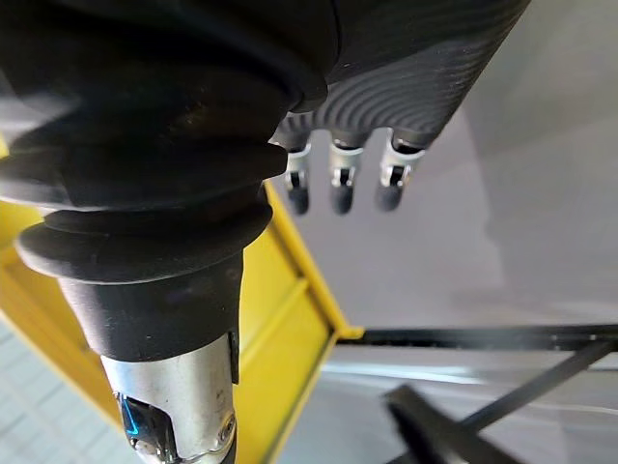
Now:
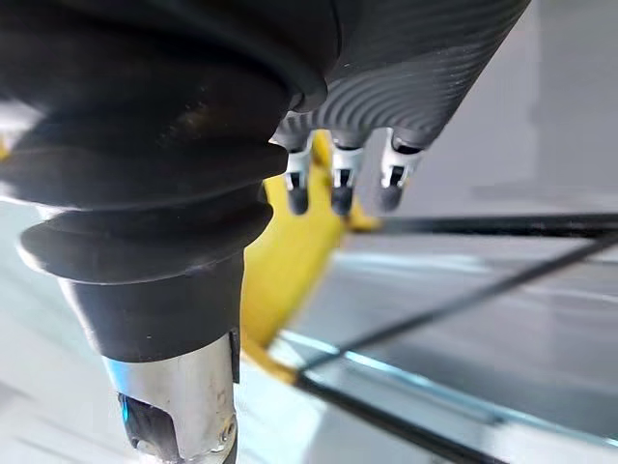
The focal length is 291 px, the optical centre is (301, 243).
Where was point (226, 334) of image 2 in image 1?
on the gripper
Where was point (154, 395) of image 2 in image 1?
on the gripper
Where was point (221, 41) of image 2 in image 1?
on the gripper
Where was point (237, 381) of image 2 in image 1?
on the gripper
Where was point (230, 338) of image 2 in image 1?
on the gripper
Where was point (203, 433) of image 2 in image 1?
on the gripper
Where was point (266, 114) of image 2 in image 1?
on the gripper
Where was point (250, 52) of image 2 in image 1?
on the gripper
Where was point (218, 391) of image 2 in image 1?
on the gripper
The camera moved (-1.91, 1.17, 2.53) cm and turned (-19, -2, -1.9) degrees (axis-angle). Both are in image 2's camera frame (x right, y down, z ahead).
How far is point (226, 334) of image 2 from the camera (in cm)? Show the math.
Same point in image 1: it moves with the camera, so can't triangulate
Depth ≈ 8.0 cm
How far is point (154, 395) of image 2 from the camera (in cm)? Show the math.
Same point in image 1: it moves with the camera, so can't triangulate
Depth ≈ 7.4 cm
